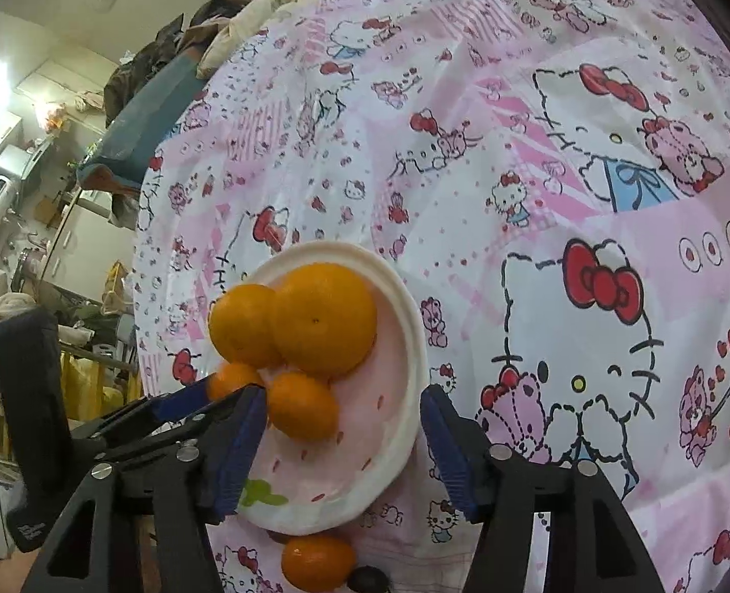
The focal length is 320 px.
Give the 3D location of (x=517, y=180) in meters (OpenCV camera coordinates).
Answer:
(0.088, -0.067, 0.157)

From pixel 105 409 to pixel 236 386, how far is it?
172.7cm

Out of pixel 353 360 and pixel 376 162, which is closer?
pixel 353 360

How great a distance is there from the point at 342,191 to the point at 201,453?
0.211 m

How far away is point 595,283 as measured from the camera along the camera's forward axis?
0.389 ft

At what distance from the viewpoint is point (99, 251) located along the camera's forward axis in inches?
69.58

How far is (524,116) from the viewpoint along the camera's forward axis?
0.170m

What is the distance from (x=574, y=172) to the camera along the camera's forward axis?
0.459 feet

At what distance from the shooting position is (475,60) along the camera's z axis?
0.690ft

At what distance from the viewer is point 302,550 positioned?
12.9 centimetres

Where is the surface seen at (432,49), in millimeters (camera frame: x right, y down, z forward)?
(75, -257, 248)

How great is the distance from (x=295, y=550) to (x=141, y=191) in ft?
1.569

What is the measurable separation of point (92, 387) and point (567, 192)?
6.072 feet

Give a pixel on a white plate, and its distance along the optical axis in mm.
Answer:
[409, 325], 162 mm

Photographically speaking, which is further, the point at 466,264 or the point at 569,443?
the point at 466,264

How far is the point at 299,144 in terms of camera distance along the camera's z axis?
30.8 cm

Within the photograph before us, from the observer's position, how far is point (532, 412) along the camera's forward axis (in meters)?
0.123

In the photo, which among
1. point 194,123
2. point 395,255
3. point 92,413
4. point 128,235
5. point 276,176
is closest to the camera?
point 395,255

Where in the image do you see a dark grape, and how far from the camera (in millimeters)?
(368,580), 120 millimeters
